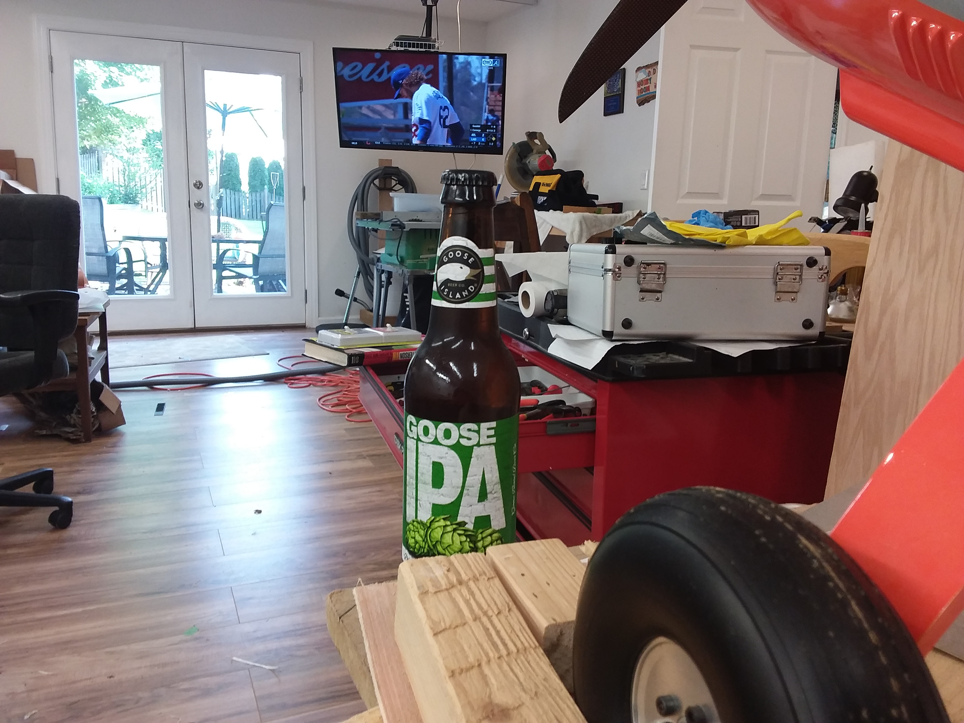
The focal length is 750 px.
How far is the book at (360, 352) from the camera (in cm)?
153.7
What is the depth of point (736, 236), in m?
1.261
